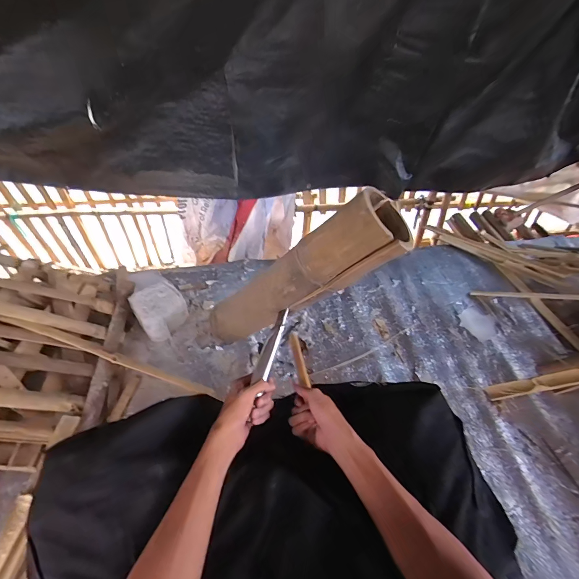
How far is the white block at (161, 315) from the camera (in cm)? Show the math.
Edge pixels: (143, 288), (170, 337)
Physical span ~ 15.0 cm
Span in the image = sqrt((170 - 143)**2 + (337 - 288)**2) = 56 px
Focal length ~ 330 px
Depth = focal length * physical span / span in the image = 330 * 15.0 / 56 = 88.4 cm
